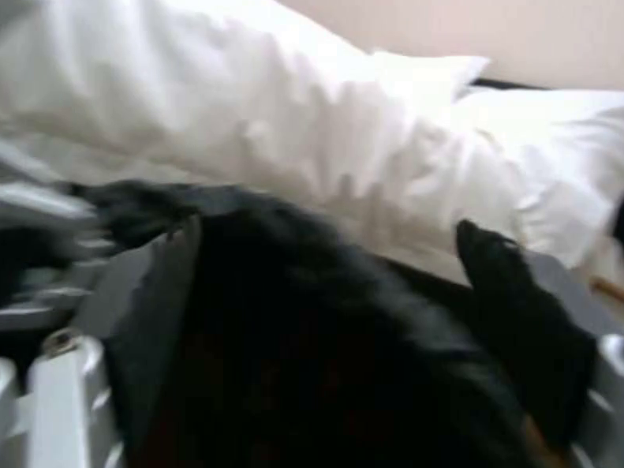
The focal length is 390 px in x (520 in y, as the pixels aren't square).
1. Checking: how far is the spot at (256, 177) from my camera right now, in meters? Answer in JSON.
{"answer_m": 0.507}
2. What's the camera's distance to the spot at (353, 12), in meters? Answer in JSON.
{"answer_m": 2.100}
3. Kindly provide the distance between the spot at (353, 12) and the spot at (621, 116). Report lengths in meters. Answer in JSON.
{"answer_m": 1.353}
4. How far into the scene is the spot at (621, 116), counting from the camera, in meters? Answer in JSON.
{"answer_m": 1.114}
